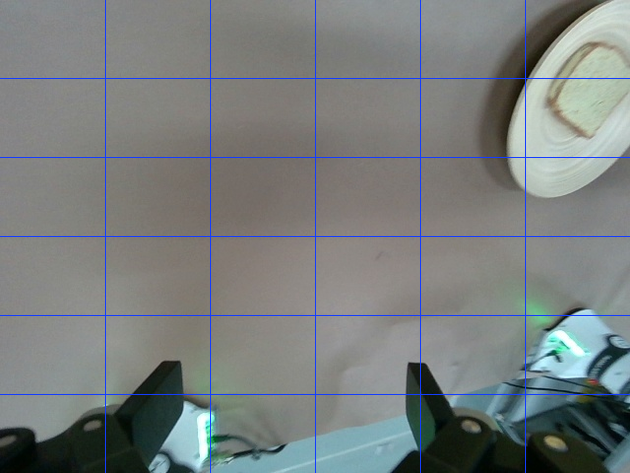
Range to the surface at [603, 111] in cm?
Around 61.1 cm.
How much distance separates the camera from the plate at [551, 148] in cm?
Around 63.8 cm.
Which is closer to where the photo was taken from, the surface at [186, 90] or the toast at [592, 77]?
The surface at [186, 90].
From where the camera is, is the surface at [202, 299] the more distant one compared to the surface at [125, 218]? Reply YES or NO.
YES.
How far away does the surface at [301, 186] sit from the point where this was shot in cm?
Around 53.5 cm.
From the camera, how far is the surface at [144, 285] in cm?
Around 53.2 cm.
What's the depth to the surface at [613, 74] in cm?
Around 57.2 cm.
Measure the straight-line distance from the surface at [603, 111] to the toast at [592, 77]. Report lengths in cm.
Around 8.0 cm.
